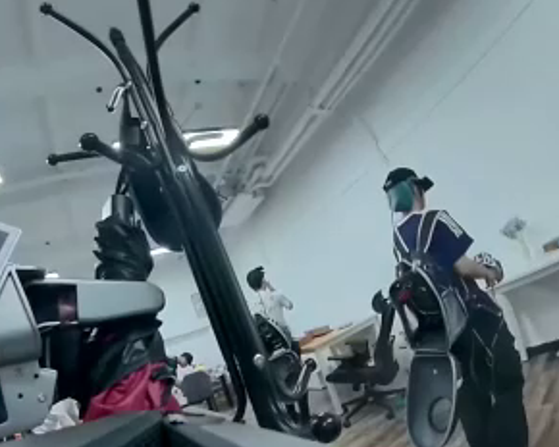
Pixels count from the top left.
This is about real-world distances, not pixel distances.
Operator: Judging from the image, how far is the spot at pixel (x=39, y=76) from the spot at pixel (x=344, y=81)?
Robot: 9.2 feet.
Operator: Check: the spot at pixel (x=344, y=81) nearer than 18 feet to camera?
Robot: Yes.
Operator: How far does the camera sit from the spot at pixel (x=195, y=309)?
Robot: 16.2 feet.
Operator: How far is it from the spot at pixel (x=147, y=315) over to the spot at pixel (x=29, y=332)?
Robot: 0.3 feet.
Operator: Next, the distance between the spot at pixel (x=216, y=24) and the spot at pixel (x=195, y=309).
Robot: 14.2 feet.
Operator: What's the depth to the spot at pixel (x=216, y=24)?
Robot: 8.6 feet.
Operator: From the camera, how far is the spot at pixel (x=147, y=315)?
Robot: 0.6 feet.
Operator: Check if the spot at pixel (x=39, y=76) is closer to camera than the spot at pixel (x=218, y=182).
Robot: Yes.
